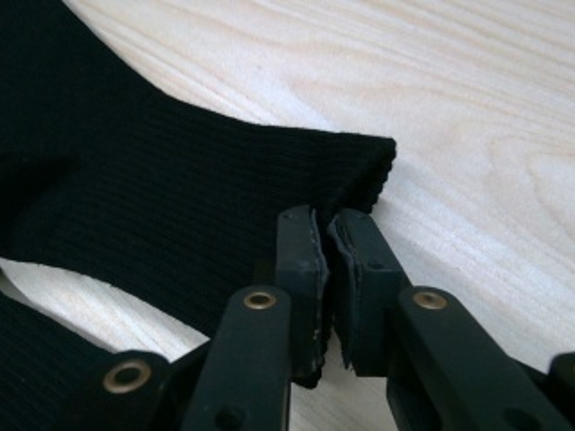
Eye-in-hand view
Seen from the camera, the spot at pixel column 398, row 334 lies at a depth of 6.9cm.
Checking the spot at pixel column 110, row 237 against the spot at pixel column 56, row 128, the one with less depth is the spot at pixel column 110, row 237.
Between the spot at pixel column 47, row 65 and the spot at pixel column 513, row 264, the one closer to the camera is the spot at pixel column 513, row 264.
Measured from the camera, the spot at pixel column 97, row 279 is 11.6cm away.
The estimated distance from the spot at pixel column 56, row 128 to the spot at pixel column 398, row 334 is 15.7cm.
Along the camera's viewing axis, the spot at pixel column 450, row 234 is 12.3cm out.
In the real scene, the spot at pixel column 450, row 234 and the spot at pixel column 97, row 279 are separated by 10.9cm, point to point.
